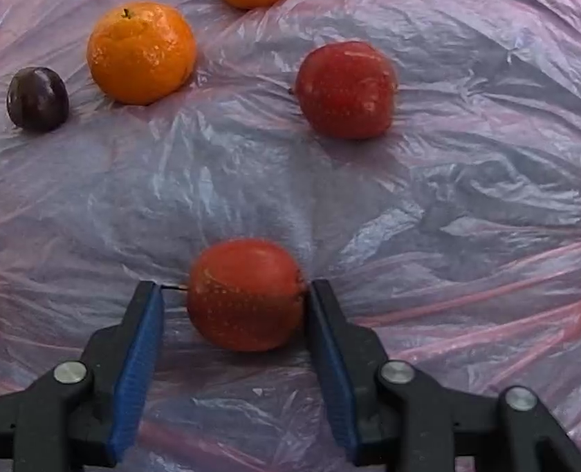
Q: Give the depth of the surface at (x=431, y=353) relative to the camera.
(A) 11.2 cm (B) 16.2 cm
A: A
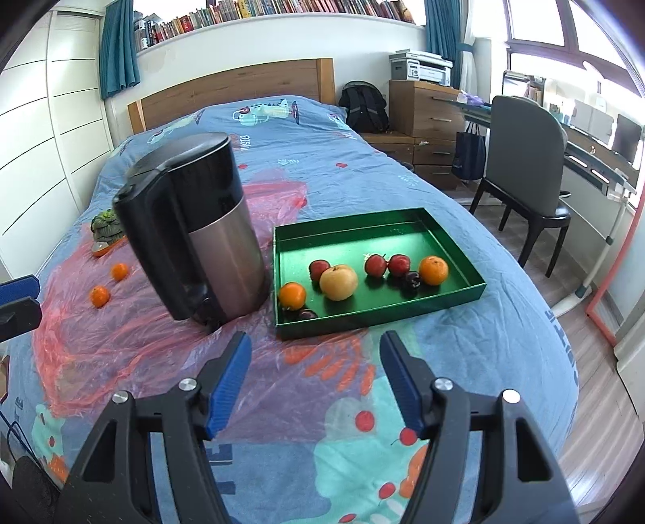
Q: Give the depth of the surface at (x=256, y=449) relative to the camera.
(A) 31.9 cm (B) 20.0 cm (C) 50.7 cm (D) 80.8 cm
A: B
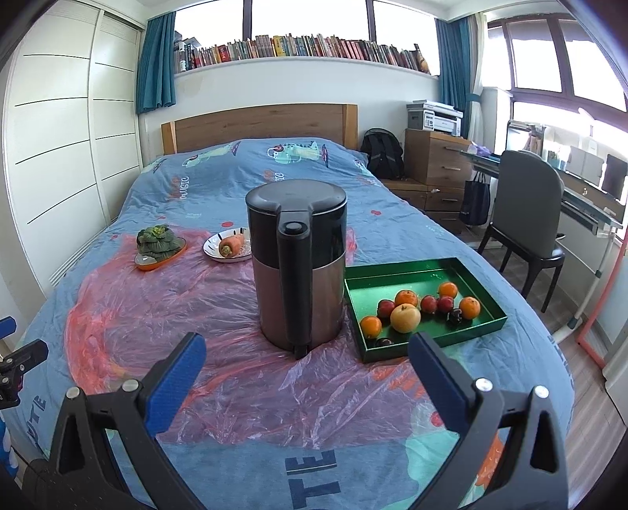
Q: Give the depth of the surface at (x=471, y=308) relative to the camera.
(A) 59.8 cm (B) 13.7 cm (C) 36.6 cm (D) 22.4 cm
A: C
